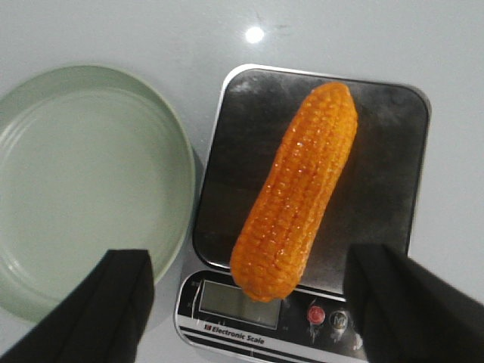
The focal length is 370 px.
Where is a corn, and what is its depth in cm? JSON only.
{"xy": [273, 246], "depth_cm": 20.4}
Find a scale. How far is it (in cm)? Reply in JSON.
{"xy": [306, 327], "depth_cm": 24.5}
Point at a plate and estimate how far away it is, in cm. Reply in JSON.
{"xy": [98, 168], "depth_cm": 29.7}
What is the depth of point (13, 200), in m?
0.302
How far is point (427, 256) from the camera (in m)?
0.259
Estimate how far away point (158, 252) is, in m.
0.276
